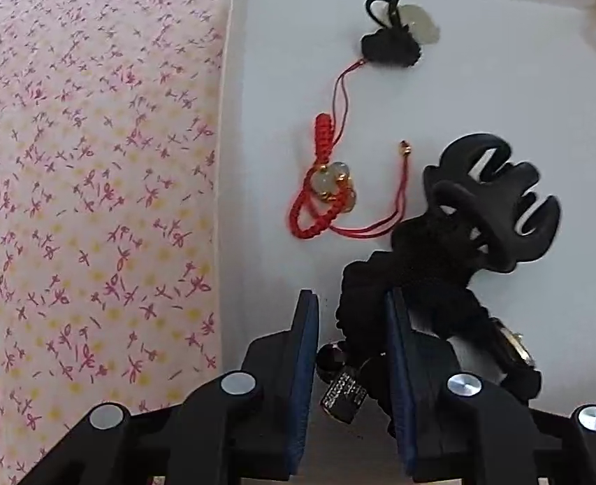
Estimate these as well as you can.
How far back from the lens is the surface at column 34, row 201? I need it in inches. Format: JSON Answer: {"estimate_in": 6.5}
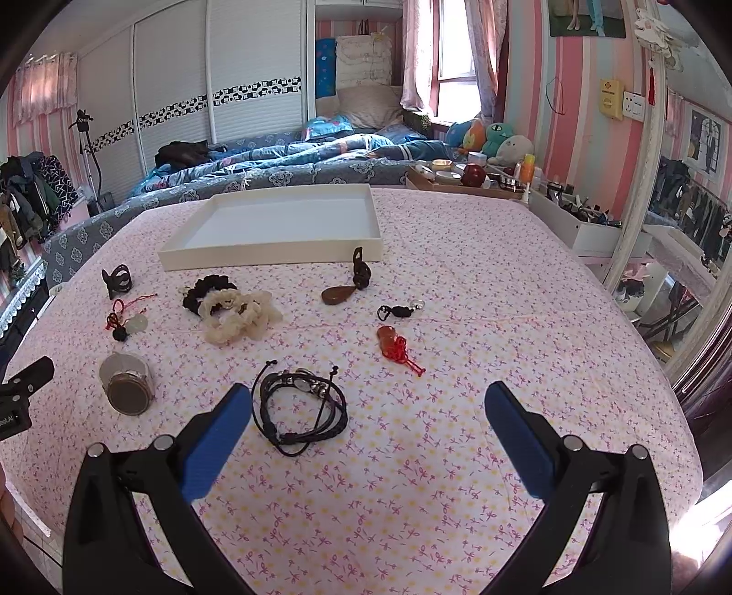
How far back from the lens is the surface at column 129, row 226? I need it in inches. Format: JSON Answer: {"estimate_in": 20.2}
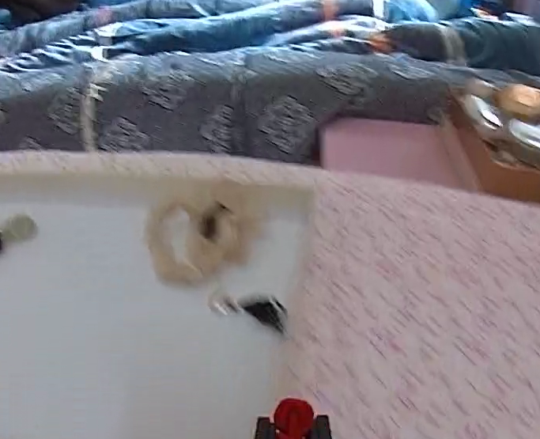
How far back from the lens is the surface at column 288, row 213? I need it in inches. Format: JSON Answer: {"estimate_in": 14.5}
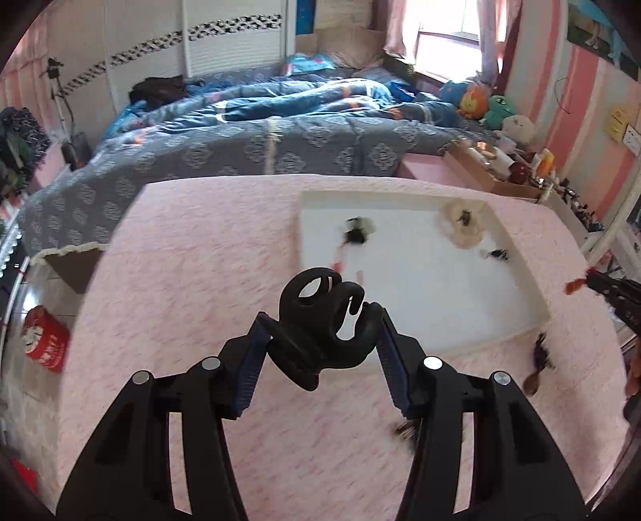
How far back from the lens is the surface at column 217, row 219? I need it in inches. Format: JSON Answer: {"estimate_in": 13.3}
